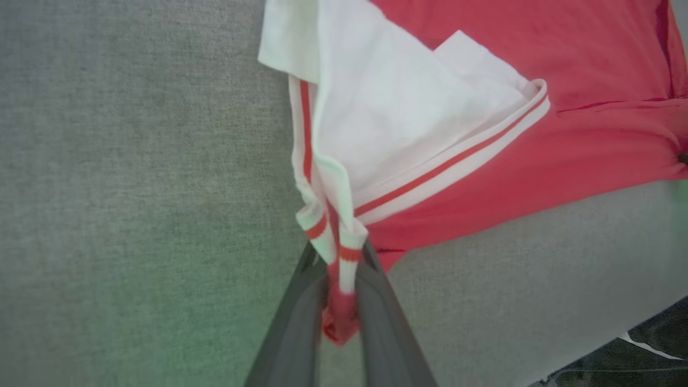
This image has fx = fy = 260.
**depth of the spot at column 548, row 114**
Somewhere near 5.7 inches.

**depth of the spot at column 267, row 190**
Somewhere near 4.3 inches.

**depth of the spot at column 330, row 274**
Somewhere near 3.0 inches.

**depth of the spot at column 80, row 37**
Somewhere near 3.5 inches.

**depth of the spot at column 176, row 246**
Somewhere near 3.9 inches.

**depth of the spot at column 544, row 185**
Somewhere near 6.0 inches.

